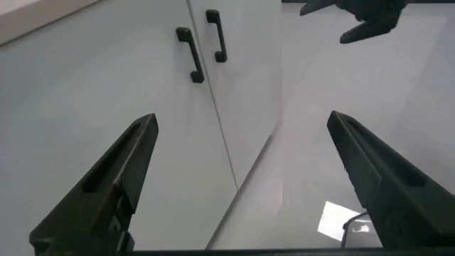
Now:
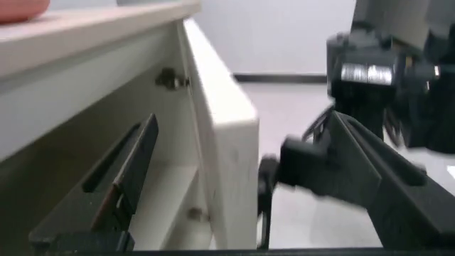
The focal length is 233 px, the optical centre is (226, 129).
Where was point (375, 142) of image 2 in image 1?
on the gripper
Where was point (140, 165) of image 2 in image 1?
on the gripper
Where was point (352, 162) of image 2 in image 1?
on the gripper
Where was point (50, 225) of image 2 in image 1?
on the gripper
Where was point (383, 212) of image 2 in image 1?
on the gripper
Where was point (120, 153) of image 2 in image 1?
on the gripper
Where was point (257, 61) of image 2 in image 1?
out of view
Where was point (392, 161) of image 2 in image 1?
on the gripper
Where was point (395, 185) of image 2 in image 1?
on the gripper
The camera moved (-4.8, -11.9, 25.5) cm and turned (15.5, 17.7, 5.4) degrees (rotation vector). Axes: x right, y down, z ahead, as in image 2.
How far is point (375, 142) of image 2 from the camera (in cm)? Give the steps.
In image 1: it moves with the camera, so can't triangulate
Depth by eye ≈ 9.6 cm
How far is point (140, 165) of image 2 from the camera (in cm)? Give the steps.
In image 1: it moves with the camera, so can't triangulate
Depth by eye ≈ 9.8 cm
